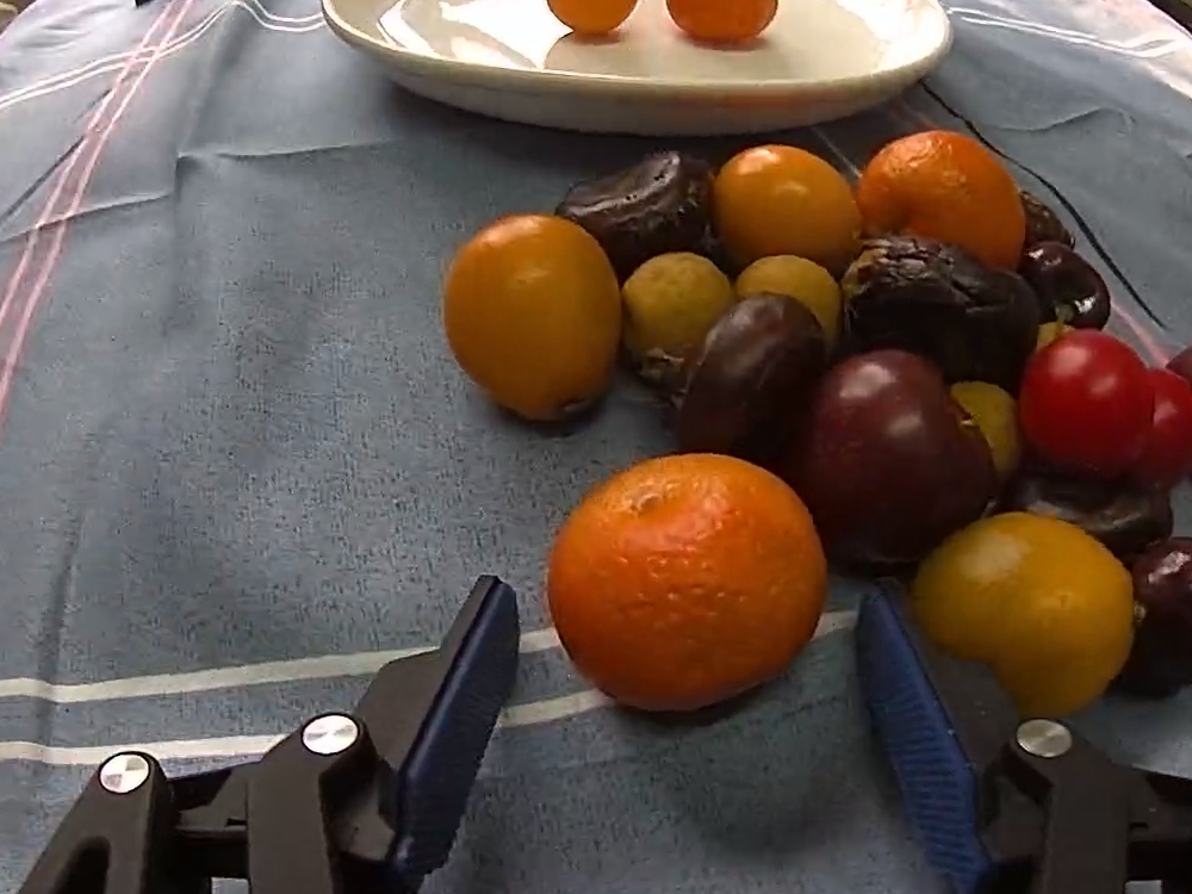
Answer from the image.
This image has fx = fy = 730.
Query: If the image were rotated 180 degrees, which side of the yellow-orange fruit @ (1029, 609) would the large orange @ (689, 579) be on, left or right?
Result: right
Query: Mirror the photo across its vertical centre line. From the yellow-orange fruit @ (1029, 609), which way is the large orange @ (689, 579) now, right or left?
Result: right
